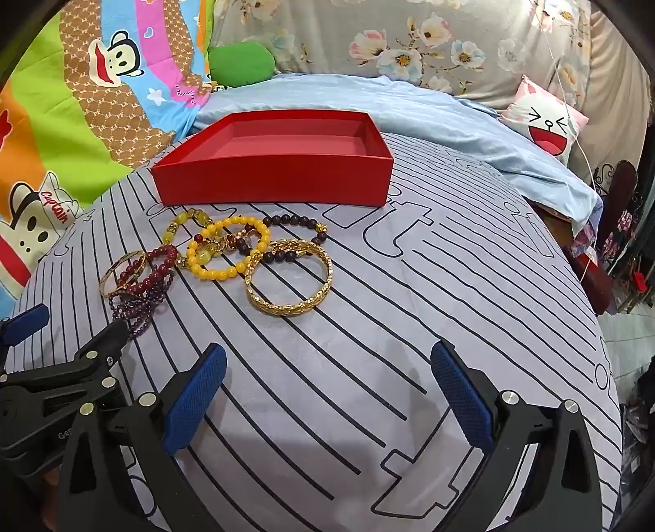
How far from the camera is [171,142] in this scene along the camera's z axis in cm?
42.2

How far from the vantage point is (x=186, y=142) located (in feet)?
0.819

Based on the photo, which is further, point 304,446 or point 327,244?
point 327,244

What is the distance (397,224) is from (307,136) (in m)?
0.261

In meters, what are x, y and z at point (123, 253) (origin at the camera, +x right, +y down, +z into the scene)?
(-0.199, -0.021, 0.185)

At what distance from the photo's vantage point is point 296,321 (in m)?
0.151

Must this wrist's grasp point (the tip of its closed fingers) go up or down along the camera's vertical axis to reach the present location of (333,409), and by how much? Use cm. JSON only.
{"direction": "down", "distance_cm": 3.1}

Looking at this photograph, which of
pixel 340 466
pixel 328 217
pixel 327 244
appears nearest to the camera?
pixel 340 466

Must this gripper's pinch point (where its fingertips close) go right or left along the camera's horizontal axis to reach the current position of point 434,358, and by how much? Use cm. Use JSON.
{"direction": "right", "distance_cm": 5.1}

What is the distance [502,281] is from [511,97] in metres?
1.294

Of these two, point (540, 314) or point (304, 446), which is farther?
point (540, 314)

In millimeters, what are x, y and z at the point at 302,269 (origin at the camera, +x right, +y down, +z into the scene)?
(-19, -5, 181)

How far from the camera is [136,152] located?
36.6 cm

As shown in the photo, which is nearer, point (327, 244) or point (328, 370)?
point (328, 370)

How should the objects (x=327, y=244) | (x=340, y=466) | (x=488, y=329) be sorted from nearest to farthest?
1. (x=340, y=466)
2. (x=488, y=329)
3. (x=327, y=244)

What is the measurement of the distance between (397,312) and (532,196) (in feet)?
1.834

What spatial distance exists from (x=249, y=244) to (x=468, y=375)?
17.3cm

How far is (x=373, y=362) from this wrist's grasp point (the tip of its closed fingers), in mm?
27

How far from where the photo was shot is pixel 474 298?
16.5 cm

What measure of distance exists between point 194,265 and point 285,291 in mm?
71

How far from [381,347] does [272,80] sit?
4.043 ft

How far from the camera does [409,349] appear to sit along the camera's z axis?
0.457 ft

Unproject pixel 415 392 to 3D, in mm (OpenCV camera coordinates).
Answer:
(47, 63, 121)

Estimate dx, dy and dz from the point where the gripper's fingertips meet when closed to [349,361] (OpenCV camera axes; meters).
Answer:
(0.010, 0.011, 0.005)

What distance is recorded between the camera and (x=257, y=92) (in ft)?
2.032

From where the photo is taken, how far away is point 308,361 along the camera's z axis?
0.133 meters

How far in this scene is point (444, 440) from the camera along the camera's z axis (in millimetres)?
101
